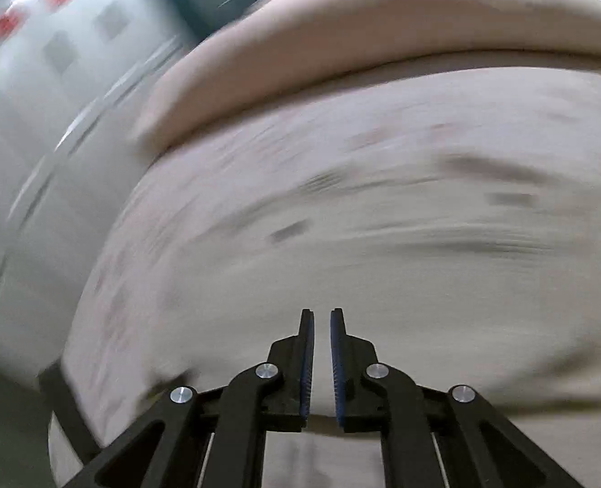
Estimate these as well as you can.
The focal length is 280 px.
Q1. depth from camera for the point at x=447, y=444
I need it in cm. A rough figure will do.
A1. 5

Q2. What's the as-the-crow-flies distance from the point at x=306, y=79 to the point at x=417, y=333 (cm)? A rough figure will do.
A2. 51

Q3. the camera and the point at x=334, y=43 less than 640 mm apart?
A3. Yep

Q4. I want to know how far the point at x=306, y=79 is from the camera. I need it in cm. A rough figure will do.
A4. 50

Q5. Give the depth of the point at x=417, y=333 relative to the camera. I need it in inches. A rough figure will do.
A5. 7

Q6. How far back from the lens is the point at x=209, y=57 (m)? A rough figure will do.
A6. 0.50

